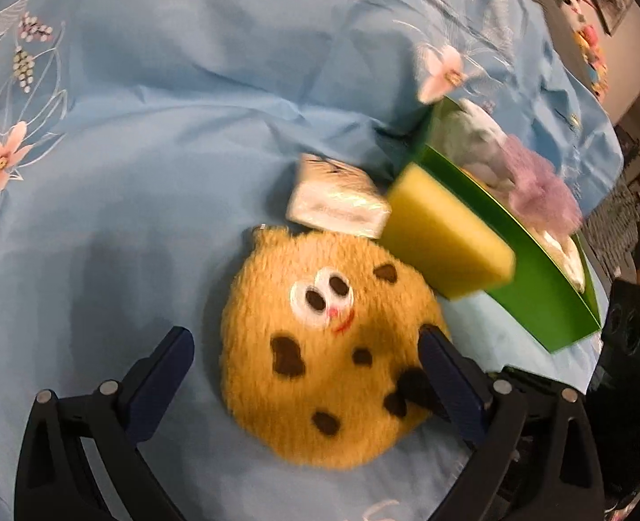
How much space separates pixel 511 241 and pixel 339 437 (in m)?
0.17

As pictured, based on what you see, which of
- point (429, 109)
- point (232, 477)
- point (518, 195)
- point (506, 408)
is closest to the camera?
point (506, 408)

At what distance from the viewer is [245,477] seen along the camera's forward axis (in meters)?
0.10

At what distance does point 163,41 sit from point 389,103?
24.6 cm

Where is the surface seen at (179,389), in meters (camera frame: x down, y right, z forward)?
(0.062, -0.066, 0.107)

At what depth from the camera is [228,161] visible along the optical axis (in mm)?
186

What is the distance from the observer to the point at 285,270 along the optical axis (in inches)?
5.05

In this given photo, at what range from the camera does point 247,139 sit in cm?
20.0

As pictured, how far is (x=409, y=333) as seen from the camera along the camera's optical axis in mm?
130

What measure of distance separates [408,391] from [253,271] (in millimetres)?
93

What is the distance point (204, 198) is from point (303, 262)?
84 mm

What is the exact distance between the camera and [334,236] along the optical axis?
15.1cm

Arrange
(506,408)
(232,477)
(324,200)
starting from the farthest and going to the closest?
(324,200) → (232,477) → (506,408)

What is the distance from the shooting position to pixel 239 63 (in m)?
0.20

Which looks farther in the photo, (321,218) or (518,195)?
(518,195)

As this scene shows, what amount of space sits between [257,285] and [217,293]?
0.03 meters

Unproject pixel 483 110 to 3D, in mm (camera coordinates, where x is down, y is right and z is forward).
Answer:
(-179, 201, 251)

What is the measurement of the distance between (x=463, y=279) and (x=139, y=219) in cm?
20.9

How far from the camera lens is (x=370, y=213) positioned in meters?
0.15

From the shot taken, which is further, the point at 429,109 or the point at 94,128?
the point at 429,109

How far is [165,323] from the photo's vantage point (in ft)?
0.39

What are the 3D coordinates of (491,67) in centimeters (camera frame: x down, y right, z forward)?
(-23.6, 21.7, 22.5)

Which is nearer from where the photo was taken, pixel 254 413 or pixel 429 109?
pixel 254 413
